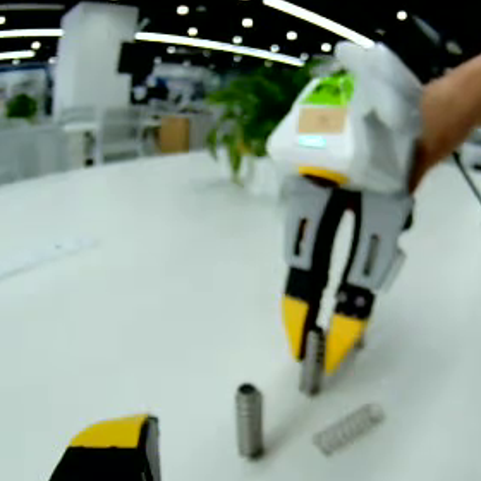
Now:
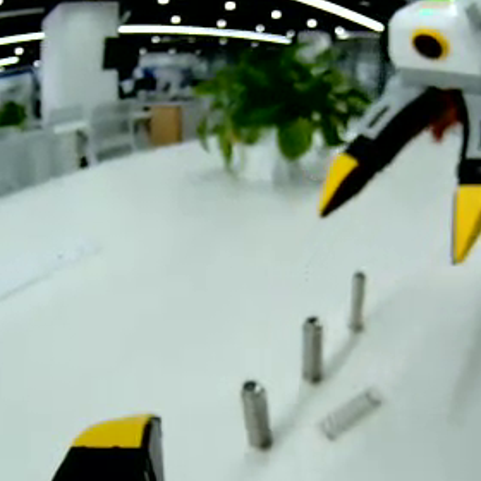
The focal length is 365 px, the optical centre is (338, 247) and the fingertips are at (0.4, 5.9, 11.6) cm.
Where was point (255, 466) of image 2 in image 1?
[248, 474]
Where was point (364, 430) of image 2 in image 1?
[363, 447]
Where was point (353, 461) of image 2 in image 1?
[350, 476]
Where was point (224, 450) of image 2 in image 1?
[217, 455]
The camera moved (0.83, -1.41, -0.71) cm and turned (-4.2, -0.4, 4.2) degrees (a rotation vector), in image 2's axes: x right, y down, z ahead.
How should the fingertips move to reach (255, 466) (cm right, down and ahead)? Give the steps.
Same point in image 1: (248, 474)
Lens distortion: too large to triangulate
Depth ≈ 19.9 cm
Right of the camera ≈ -5.4 cm
Down from the camera ≈ 14.0 cm
From the fingertips = (right, down, depth) - fingertips = (-5.4, 14.0, 19.9) - (0.4, 5.9, 11.6) = (-5.8, 8.1, 8.3) cm
Between the fingers? no
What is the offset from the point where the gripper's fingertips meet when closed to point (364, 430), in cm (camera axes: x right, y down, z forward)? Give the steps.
Same point in image 1: (363, 447)
Lens distortion: too large to triangulate
Depth ≈ 23.2 cm
Right of the camera ≈ 1.8 cm
Down from the camera ≈ 12.9 cm
From the fingertips = (right, down, depth) - fingertips = (1.8, 12.9, 23.2) - (0.4, 5.9, 11.6) = (1.4, 7.0, 11.6) cm
Between the fingers? no
